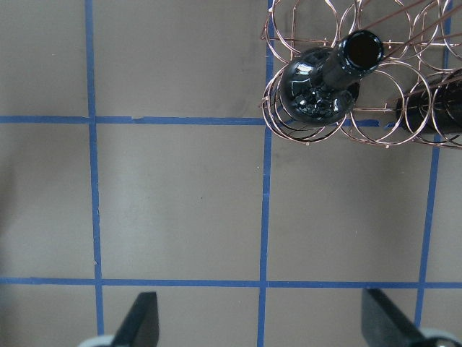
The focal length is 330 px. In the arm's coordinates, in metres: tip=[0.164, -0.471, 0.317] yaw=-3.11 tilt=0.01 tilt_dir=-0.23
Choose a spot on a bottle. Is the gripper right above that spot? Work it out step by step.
Bottle: pixel (320, 81)
Going straight down, the gripper lands at: (243, 193)
Gap right in the picture ≈ 0.059 m
Gap up in the picture ≈ 0.122 m
Picture right, in the arm's axes = (cos(yaw), sin(yaw)) = (cos(-3.11), sin(-3.11)) = (-1.000, -0.032)
Picture up, in the arm's axes = (-sin(yaw), cos(yaw)) = (0.032, -1.000)
Move = gap right × picture right + gap up × picture up = 0.059 × (-1.000, -0.032) + 0.122 × (0.032, -1.000) = (-0.055, -0.124) m
New position = tip + move = (0.164, -0.471) + (-0.055, -0.124) = (0.109, -0.595) m
Length of the move = √((-0.055)² + (-0.124)²) = 0.136 m
Lined up (within 0.02 m)? 0.136 ≥ 0.02, so no
